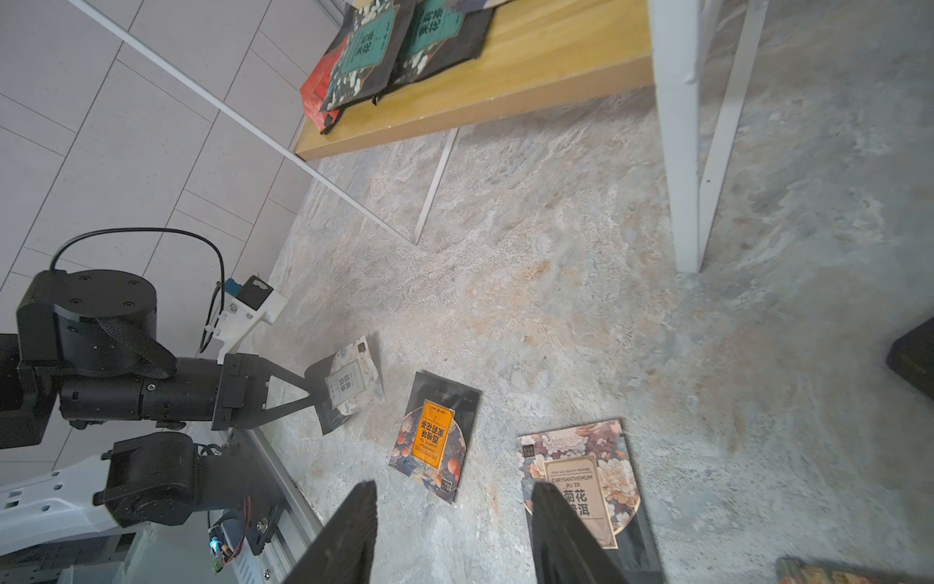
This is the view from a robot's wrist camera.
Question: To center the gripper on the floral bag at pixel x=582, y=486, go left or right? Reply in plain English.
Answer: Pretty sure it's right.

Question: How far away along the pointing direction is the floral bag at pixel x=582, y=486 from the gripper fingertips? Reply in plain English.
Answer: 3.4 inches.

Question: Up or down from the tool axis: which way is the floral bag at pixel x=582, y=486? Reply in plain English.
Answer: You'd move down.

